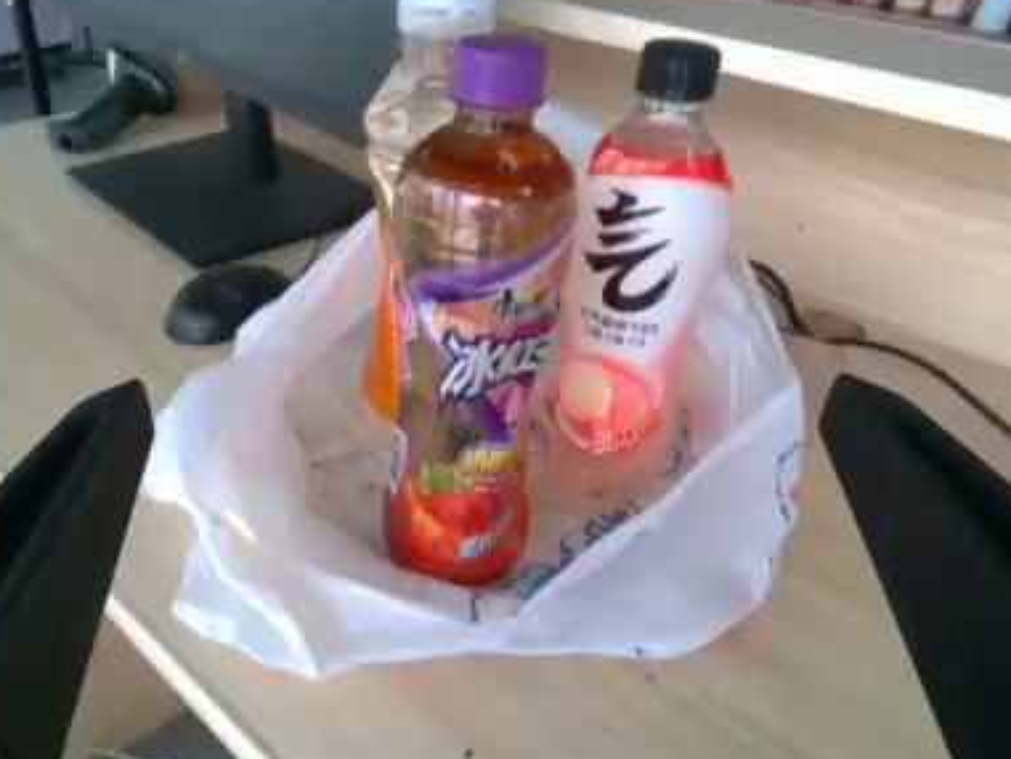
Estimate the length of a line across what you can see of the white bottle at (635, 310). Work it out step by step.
True size: about 19.1 cm
Endpoints: (598, 506), (686, 44)
Size in the image = sqrt((686 - 598)^2 + (506 - 44)^2) = 470 px
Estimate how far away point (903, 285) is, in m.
0.553
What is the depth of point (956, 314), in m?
0.537
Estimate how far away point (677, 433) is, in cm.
39.4
